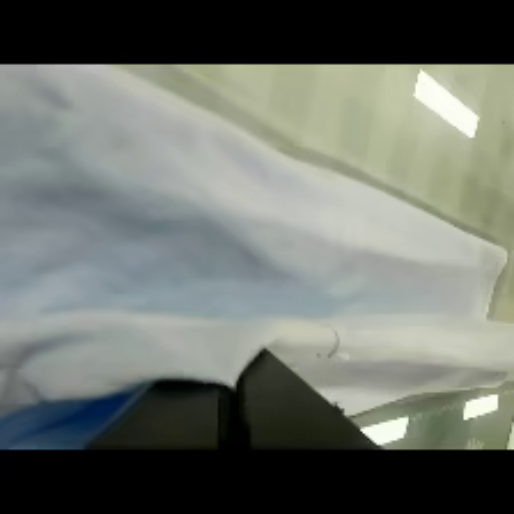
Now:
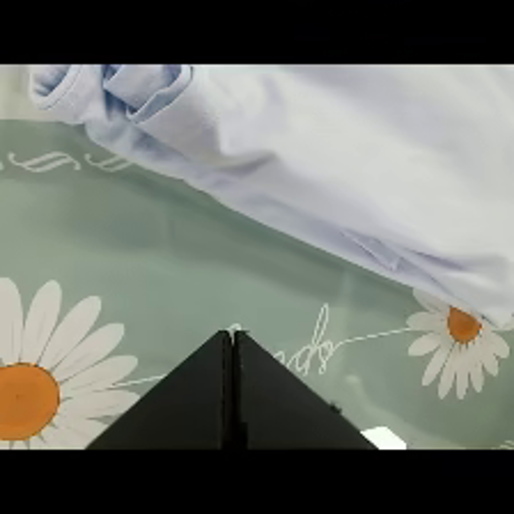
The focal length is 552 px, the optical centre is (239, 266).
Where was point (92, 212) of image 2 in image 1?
out of view
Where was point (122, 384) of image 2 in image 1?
out of view
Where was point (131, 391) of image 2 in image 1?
out of view
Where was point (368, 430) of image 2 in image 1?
out of view
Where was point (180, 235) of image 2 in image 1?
out of view
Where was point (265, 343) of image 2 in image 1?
out of view
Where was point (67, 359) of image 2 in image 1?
out of view
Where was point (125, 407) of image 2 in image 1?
out of view
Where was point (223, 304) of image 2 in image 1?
out of view
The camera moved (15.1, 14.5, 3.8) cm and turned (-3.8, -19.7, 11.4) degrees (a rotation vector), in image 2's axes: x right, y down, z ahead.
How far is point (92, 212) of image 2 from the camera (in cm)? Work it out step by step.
Match in image 1: out of view, so can't triangulate
Depth by eye ≈ 27.3 cm
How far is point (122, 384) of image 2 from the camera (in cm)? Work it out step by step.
Match in image 1: out of view, so can't triangulate
Depth by eye ≈ 28.7 cm
